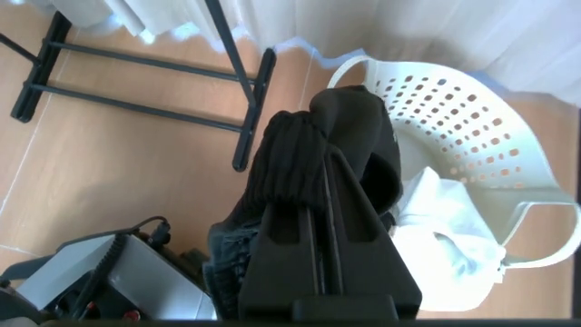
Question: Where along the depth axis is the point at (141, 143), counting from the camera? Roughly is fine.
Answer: About 0.95 m.

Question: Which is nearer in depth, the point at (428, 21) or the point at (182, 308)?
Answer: The point at (182, 308).

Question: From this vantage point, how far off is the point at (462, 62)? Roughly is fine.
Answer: About 0.85 m.

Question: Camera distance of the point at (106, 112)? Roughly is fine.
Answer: About 0.98 m.

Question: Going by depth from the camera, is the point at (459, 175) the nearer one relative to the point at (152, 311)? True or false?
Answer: False.

